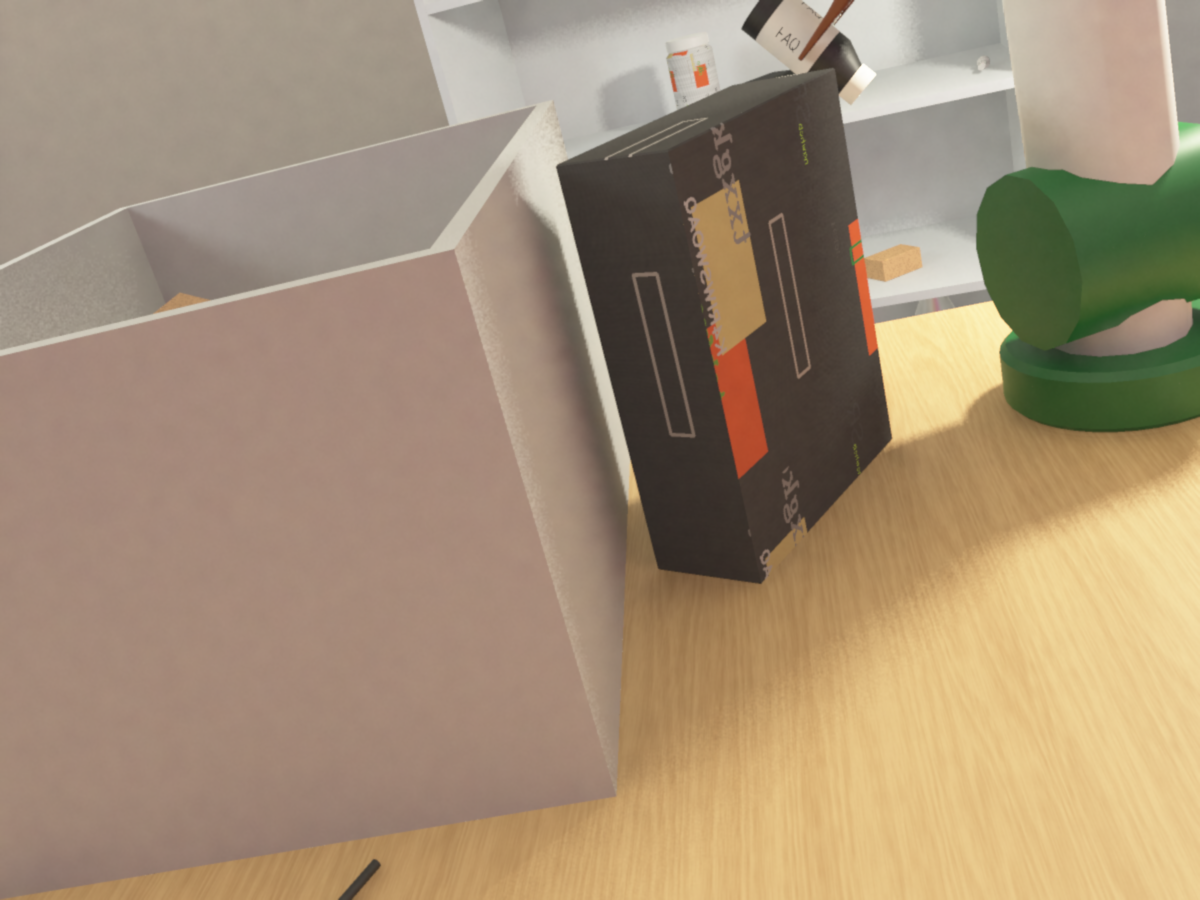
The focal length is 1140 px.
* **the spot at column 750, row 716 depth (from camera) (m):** 0.467
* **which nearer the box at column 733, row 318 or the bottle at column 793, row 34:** box
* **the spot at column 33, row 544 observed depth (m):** 0.408
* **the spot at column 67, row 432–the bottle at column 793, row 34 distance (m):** 0.681
